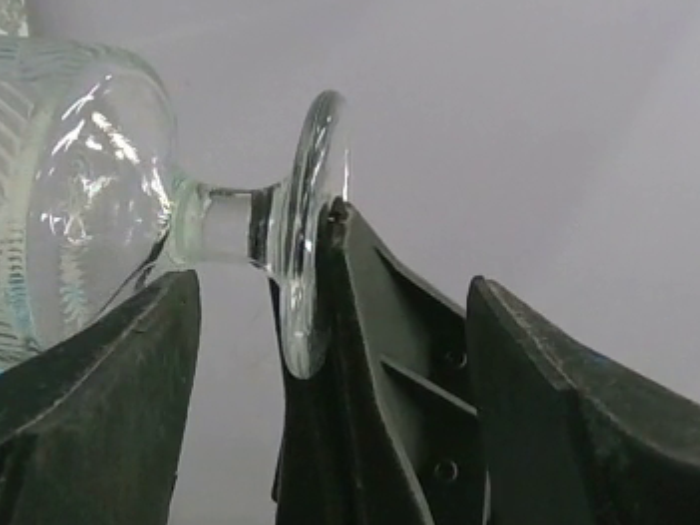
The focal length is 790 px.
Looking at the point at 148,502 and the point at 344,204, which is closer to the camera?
the point at 148,502

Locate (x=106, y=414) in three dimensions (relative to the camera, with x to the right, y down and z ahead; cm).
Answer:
(-2.8, 1.8, 9.2)

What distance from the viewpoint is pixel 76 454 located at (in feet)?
0.270

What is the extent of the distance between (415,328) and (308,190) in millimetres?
66

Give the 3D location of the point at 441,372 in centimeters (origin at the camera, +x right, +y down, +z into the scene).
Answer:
(2.4, 2.9, 21.3)

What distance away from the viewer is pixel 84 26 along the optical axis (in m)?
0.844

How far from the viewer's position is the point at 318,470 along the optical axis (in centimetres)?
18.2

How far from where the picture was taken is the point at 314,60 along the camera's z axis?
2.586ft

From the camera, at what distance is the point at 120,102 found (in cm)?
14.1

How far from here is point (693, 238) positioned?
688 mm

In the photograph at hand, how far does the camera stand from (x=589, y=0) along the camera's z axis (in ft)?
2.347

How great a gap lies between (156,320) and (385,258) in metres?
0.074

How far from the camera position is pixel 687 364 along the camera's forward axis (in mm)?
691

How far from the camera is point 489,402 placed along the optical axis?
0.130m

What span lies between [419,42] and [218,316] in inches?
13.54

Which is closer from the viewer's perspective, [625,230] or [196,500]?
[625,230]

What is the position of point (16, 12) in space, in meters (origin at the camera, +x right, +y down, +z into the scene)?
(-0.344, -0.257, 0.780)

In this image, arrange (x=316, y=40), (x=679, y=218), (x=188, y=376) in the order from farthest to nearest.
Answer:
1. (x=316, y=40)
2. (x=679, y=218)
3. (x=188, y=376)

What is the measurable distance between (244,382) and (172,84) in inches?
12.64

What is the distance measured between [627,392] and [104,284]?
0.093 m

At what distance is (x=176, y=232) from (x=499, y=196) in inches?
23.99

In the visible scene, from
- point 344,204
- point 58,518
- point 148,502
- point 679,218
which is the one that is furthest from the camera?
point 679,218

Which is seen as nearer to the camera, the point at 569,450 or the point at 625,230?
the point at 569,450
